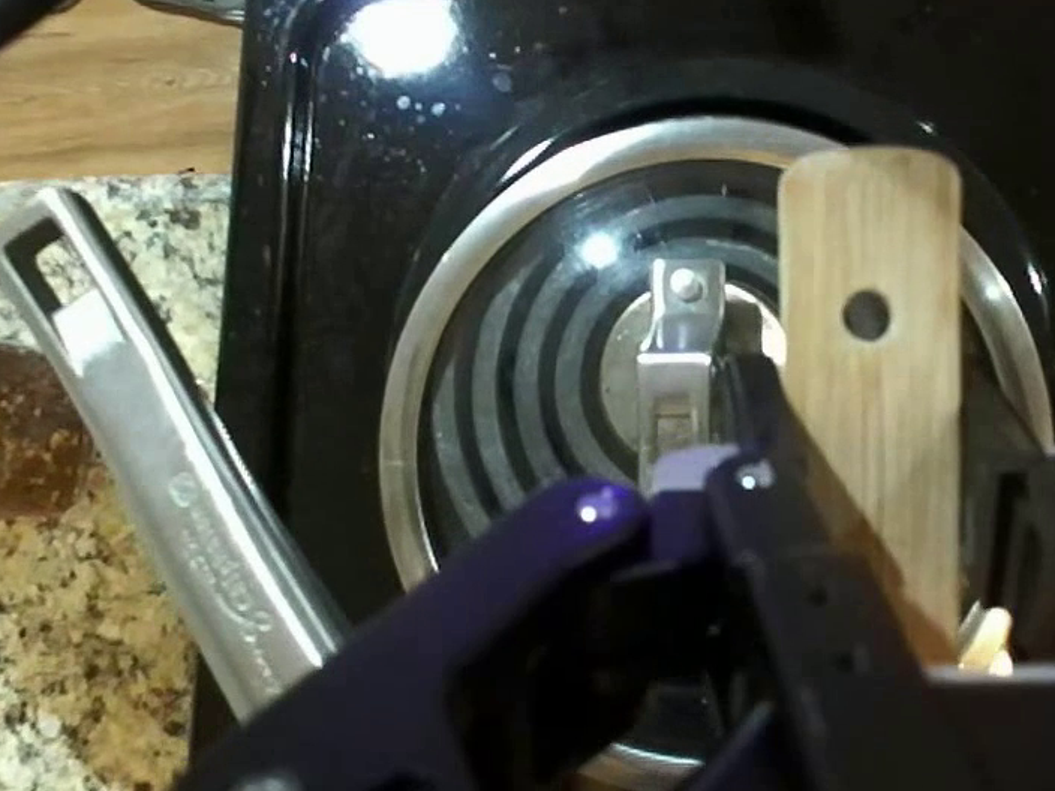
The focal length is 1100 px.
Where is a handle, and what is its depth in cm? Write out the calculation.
Position in the image: (228, 559)
Edges: (113, 471), (213, 414)
Apparent size = sqrt((213 - 113)^2 + (471 - 414)^2) = 115 px
Physical size: about 2.1 cm
Depth = focal length * physical size / apparent size = 1100 * 2.1 / 115 = 20.1 cm
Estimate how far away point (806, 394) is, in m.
0.16
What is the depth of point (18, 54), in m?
1.43
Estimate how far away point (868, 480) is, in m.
0.15
